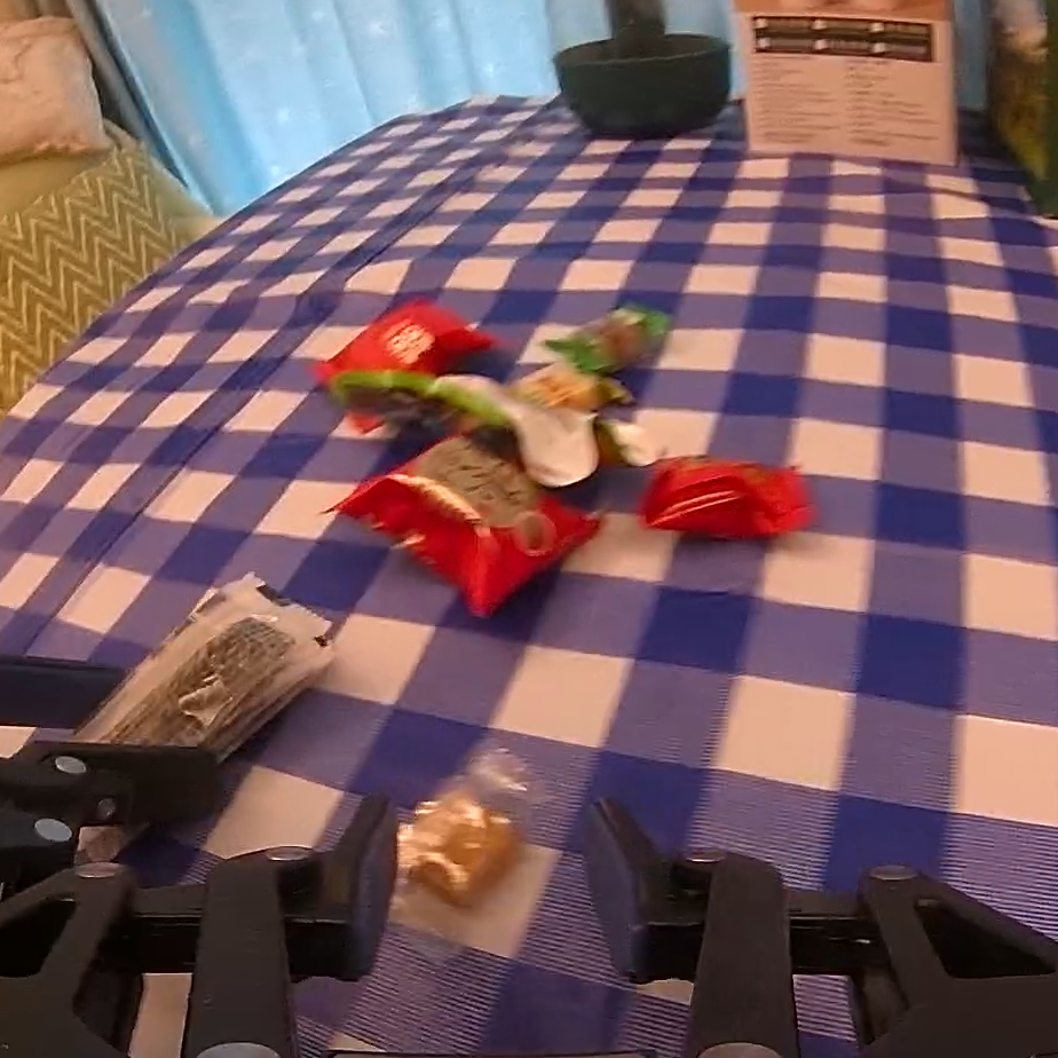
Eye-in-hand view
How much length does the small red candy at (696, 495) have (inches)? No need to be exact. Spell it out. Two inches.
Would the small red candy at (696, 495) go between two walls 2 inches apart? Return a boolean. True
